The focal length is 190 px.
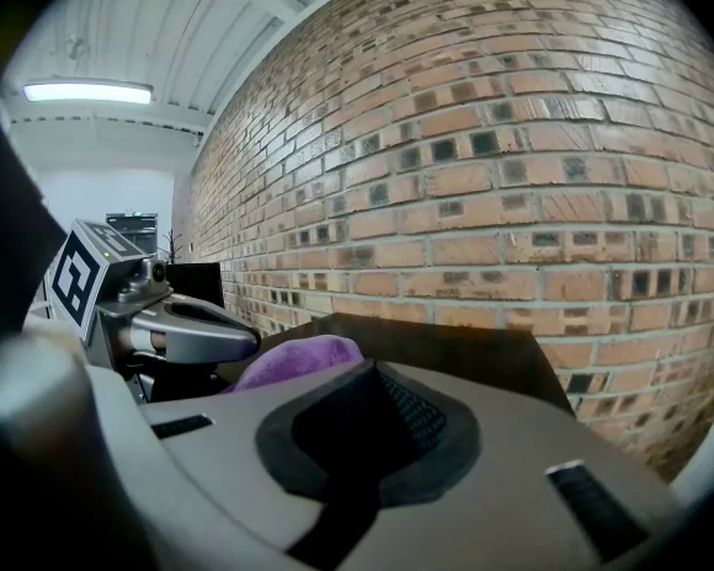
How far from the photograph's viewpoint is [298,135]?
0.466 meters

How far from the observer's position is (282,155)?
52.2cm

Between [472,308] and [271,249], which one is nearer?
[472,308]

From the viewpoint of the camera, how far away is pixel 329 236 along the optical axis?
44.8 centimetres

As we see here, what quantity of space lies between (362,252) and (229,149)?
3.810ft

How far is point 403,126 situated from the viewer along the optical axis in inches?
11.37

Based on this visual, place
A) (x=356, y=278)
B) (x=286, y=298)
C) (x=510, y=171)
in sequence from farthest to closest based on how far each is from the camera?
(x=286, y=298) > (x=356, y=278) > (x=510, y=171)

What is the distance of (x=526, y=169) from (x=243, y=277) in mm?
1030

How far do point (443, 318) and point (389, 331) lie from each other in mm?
104

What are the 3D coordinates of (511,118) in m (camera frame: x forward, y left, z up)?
(0.175, -0.257, 0.275)

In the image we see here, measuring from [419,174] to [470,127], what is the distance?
13.0 cm

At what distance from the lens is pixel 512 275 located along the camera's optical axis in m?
0.238

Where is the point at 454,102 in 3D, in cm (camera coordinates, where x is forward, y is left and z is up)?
(22.0, -17.8, 33.7)

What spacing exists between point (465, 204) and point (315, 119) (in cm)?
49.1

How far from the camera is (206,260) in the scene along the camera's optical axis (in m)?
1.287

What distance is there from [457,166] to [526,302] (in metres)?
0.256

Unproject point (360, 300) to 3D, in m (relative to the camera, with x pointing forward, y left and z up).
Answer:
(0.425, -0.007, -0.035)

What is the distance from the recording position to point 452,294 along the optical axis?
302mm

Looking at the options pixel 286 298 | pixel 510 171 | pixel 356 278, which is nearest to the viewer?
pixel 510 171

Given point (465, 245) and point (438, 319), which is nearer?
point (465, 245)

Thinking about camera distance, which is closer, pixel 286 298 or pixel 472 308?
pixel 472 308

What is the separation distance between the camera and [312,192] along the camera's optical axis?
0.460 meters

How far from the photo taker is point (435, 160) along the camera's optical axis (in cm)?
27.2
